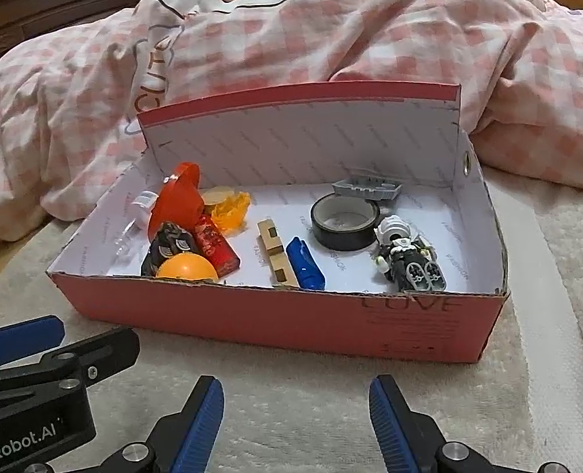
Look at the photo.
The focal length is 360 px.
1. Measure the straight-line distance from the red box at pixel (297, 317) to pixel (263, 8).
The distance is about 29.3 centimeters.
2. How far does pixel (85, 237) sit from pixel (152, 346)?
Roughly 11.0 centimeters in a straight line.
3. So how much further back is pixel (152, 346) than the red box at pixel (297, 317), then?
Roughly 4.1 centimeters.
